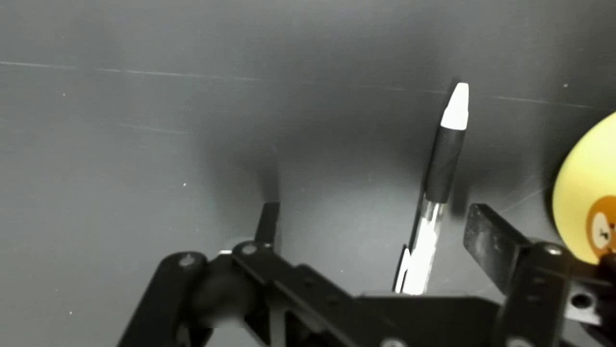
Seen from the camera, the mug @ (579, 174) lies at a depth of 5.6 in.
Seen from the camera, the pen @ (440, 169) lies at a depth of 6.4 in.
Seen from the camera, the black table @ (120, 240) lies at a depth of 7.5 in.
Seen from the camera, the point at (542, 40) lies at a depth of 5.9 in.
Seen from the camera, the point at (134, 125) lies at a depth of 6.7 in.
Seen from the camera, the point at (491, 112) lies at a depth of 6.3 in.
